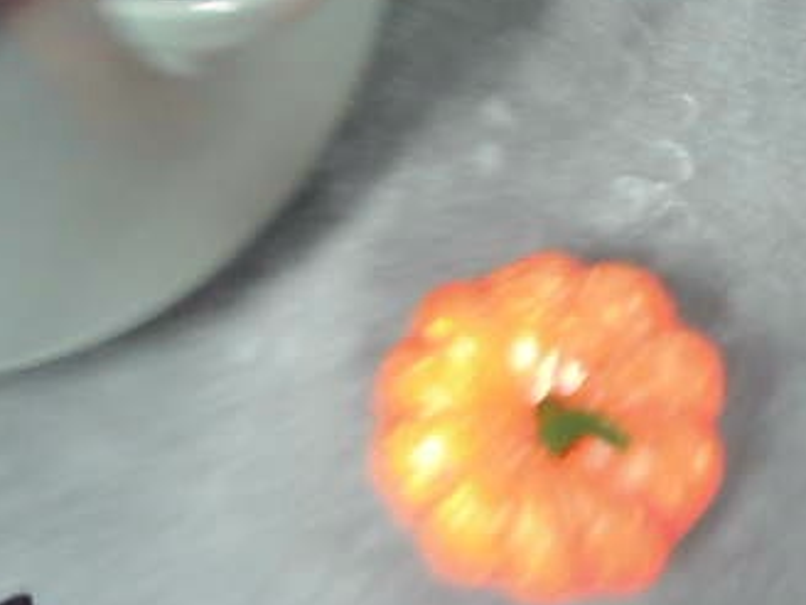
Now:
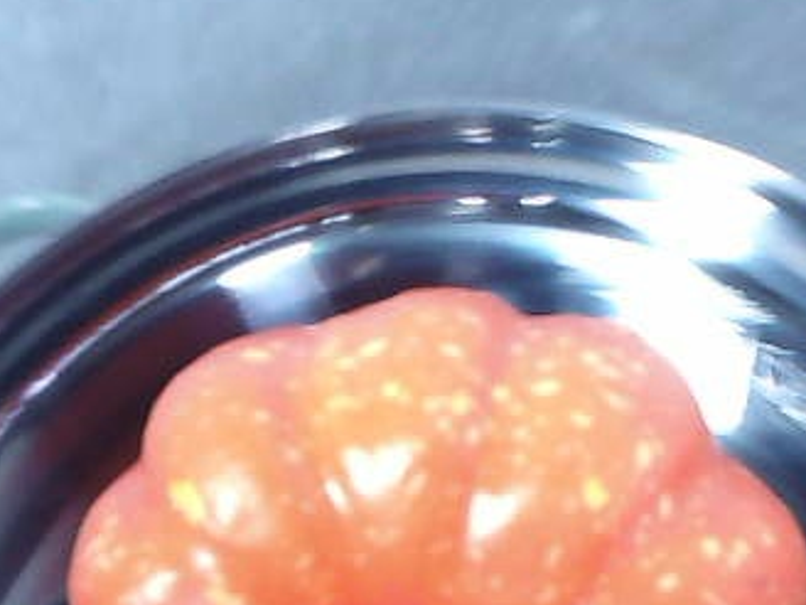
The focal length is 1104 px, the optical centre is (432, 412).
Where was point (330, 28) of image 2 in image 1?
out of view
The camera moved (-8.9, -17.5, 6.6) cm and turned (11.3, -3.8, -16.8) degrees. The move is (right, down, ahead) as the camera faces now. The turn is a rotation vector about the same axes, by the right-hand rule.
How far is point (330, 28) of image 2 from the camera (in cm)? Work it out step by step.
Match in image 1: out of view, so can't triangulate
Depth ≈ 44.1 cm
